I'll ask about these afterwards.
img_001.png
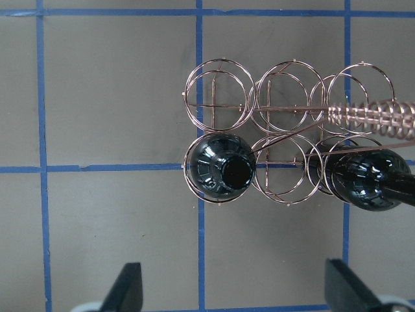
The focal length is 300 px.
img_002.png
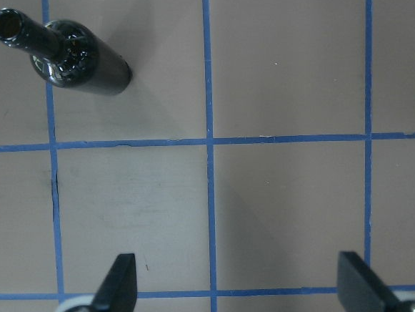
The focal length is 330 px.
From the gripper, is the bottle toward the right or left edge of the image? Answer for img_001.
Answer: right
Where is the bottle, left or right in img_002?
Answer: left
